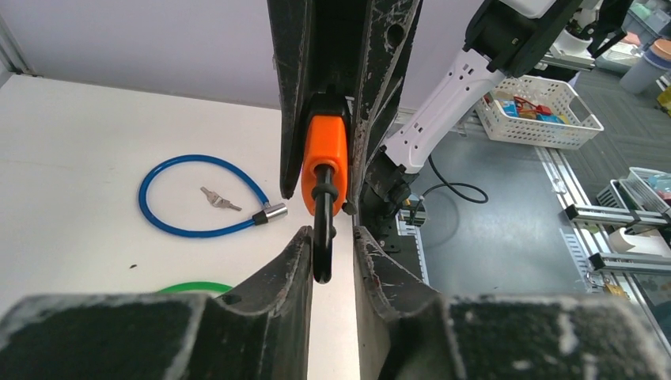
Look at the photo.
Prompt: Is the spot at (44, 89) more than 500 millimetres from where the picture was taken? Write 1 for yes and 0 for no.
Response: 1

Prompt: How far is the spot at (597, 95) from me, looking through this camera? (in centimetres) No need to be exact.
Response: 282 centimetres

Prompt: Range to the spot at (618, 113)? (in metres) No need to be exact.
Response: 2.69 metres

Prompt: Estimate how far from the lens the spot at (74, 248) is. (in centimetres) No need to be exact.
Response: 52 centimetres

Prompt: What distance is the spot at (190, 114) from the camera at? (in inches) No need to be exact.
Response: 29 inches

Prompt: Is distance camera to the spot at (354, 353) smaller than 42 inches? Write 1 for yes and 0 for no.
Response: 1

